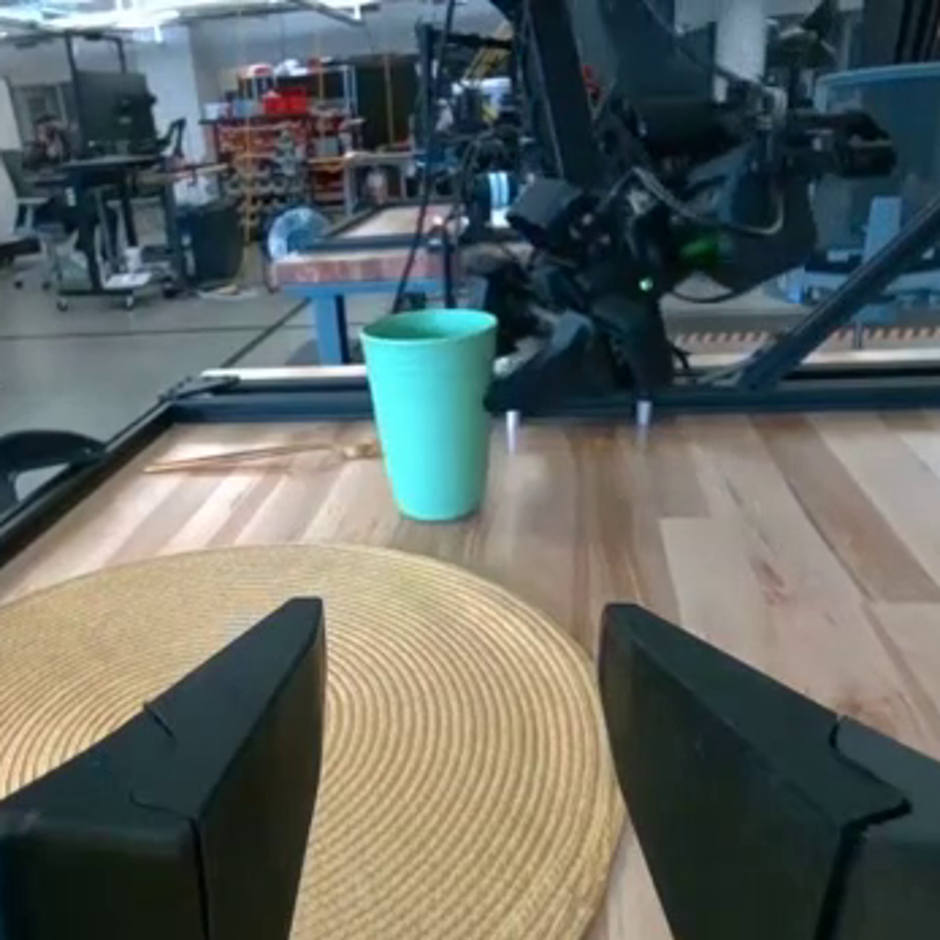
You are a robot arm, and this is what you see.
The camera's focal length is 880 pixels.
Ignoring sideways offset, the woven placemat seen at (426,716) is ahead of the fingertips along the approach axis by 22.8 cm.
